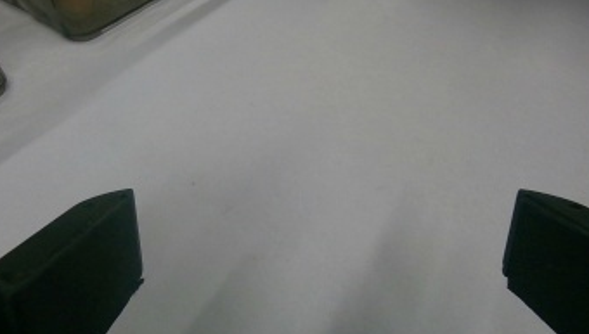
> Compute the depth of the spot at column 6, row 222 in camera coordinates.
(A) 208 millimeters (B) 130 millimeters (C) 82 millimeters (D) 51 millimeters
B
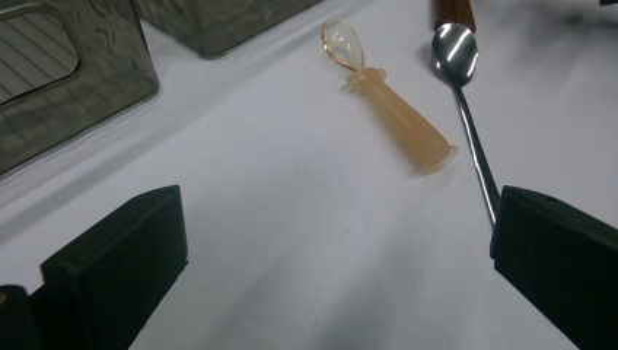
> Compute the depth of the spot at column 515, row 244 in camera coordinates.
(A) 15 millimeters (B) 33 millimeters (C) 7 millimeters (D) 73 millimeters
D
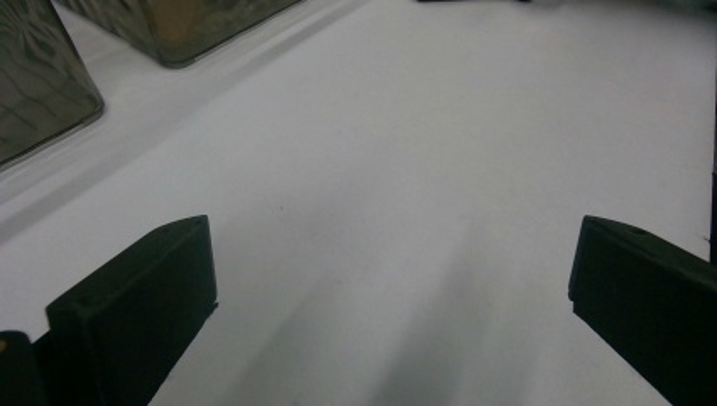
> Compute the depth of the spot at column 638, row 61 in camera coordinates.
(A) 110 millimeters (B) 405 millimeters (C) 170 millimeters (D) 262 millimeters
D
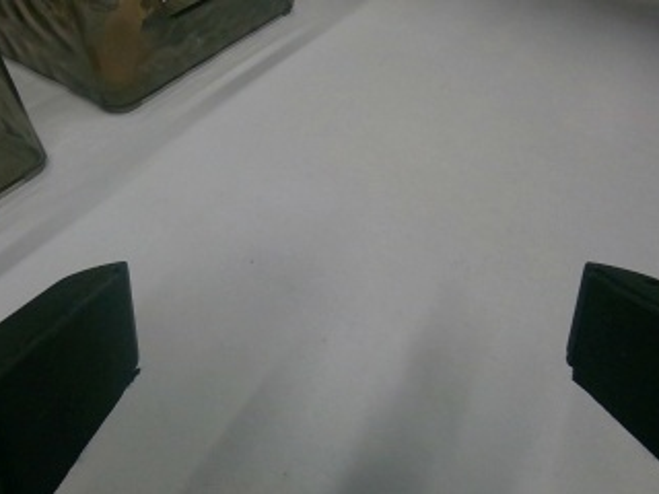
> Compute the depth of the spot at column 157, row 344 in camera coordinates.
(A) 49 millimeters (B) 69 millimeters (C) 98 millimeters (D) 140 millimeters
D
